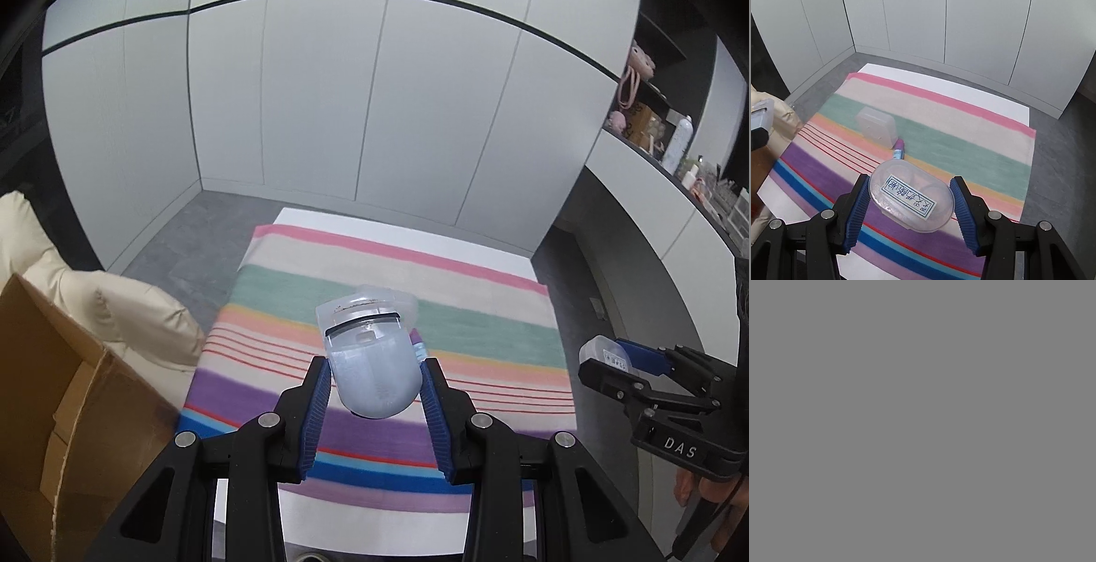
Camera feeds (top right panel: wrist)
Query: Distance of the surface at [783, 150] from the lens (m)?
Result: About 0.431 meters.
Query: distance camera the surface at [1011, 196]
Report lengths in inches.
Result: About 12.7 inches.
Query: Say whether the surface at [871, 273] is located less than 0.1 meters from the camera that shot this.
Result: No.
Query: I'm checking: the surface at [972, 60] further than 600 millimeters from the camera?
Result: Yes.
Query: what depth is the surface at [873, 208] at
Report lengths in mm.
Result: About 313 millimeters.
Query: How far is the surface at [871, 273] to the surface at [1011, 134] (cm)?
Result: About 41.3 centimeters.
